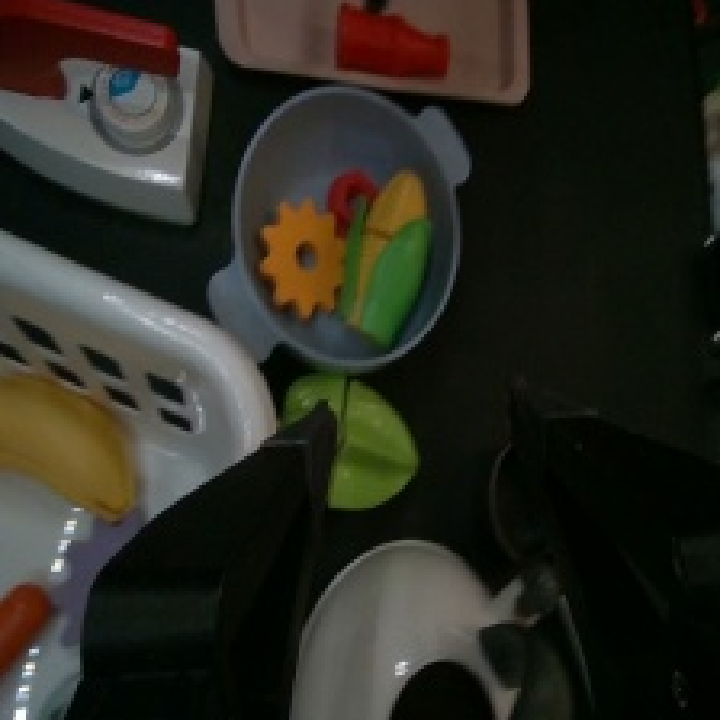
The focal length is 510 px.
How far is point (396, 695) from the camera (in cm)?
20.0
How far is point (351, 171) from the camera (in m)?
0.291
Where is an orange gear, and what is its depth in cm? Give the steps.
Pixel: (303, 258)
Edges: (265, 258), (342, 258)
Size in the image = 342 - 265 = 77 px
True size ~ 4.2 cm
Depth = focal length * true size / size in the image = 510 * 4.2 / 77 = 27.8 cm
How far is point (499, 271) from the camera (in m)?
0.325
